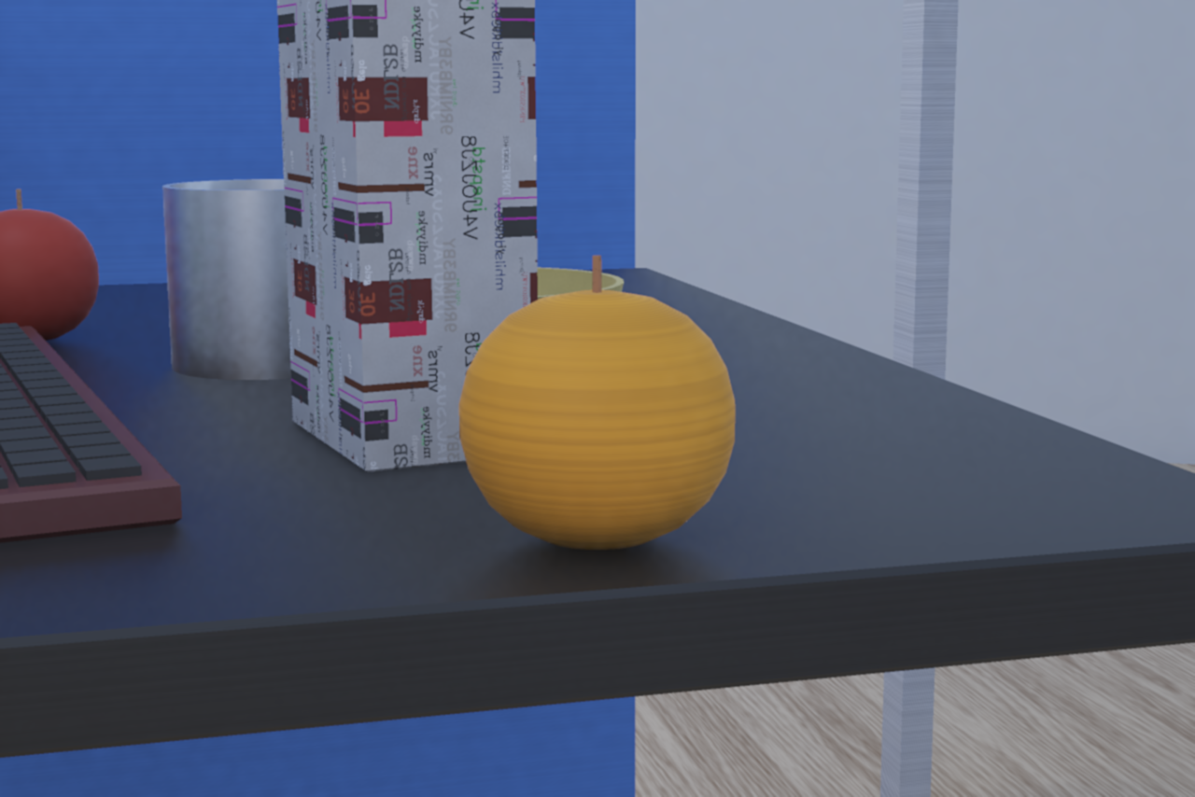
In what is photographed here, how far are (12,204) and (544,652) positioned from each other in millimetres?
833

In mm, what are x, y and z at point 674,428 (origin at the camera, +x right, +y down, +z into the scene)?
(20, 8, 442)

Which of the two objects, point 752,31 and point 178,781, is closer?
point 178,781

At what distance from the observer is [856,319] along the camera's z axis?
4077mm

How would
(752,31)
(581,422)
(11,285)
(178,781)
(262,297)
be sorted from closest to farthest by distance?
(581,422)
(262,297)
(11,285)
(178,781)
(752,31)

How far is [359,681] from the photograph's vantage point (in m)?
0.423

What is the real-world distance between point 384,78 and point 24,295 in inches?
13.70

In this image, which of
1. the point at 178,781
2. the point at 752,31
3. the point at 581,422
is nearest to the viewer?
the point at 581,422

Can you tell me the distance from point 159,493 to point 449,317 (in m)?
0.122

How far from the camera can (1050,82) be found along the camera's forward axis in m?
3.875

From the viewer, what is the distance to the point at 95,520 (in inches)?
19.36

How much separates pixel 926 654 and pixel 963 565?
0.087ft

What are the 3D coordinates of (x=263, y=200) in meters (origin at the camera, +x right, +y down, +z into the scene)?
(-0.145, -0.086, 0.733)

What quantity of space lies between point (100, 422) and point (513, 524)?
0.592ft

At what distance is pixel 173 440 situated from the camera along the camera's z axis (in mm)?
620

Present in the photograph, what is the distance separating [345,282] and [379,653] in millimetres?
184

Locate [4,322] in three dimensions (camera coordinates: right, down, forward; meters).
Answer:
(-0.291, -0.037, 0.827)

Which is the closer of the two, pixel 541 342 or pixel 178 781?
pixel 541 342

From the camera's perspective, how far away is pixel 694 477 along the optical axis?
451 mm

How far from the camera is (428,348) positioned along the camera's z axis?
1.872ft

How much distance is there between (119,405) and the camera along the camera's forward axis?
27.13 inches

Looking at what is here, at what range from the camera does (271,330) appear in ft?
2.442
